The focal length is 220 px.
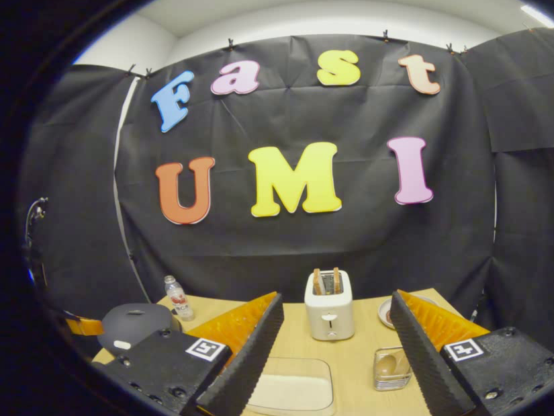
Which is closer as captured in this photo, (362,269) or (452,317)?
(452,317)

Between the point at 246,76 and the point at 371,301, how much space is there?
121.0cm

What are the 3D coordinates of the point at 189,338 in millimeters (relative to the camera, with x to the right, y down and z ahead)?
(-46, 65, 76)

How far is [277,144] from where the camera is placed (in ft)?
2.82

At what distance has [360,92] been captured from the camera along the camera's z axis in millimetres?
791

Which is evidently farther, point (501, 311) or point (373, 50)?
point (373, 50)

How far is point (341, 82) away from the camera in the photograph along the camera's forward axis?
2.638ft

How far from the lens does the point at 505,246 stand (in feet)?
1.74

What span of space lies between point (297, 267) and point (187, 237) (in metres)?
0.49

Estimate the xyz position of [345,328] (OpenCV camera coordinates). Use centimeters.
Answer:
(15.8, 36.5, 46.7)

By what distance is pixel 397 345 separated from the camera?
0.38 meters

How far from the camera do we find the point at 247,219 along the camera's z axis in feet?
2.85

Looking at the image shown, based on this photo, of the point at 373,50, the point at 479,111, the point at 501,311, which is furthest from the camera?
the point at 373,50

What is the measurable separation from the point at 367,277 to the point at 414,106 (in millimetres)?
905

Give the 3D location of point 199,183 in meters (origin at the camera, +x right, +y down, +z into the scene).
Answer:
(-0.340, -0.118, 0.880)

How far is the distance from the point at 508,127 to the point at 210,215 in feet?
4.72

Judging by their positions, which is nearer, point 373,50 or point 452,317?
point 452,317

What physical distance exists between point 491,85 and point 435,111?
1.491 feet

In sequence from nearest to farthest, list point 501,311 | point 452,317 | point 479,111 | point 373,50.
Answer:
point 452,317
point 501,311
point 479,111
point 373,50

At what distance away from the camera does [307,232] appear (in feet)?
2.72

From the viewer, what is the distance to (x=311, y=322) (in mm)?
492

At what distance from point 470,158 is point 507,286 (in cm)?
73.5

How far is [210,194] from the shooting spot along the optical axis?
880 millimetres
